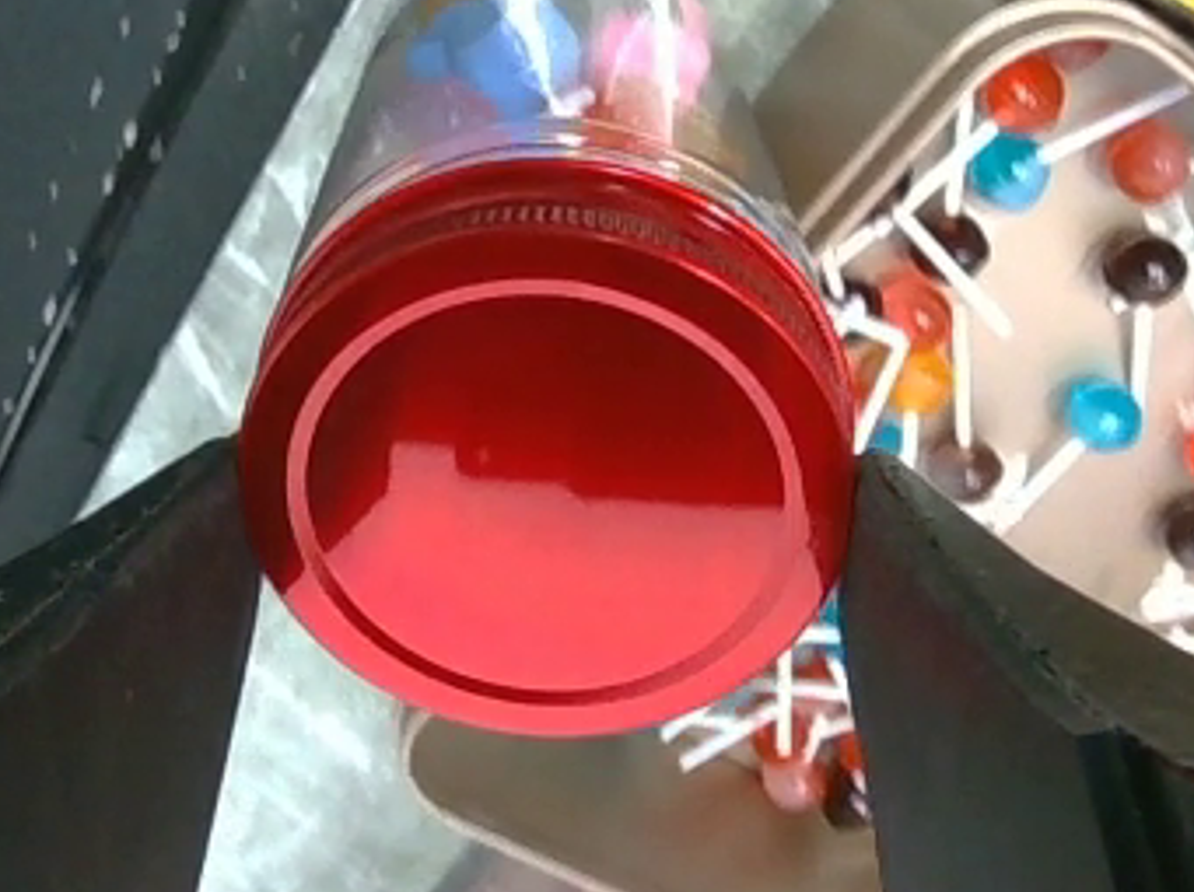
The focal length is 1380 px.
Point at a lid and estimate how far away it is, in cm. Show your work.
Pixel: (547, 463)
Edge pixels: (243, 446), (849, 446)
Span in pixels = 849 − 243 = 606 px
Actual span ≈ 5.8 cm
Distance from the camera = focal length × actual span / span in pixels = 1380 × 5.8 / 606 = 13.2 cm
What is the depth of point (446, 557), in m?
0.137
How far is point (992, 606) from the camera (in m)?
0.098
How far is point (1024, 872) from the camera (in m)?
0.082
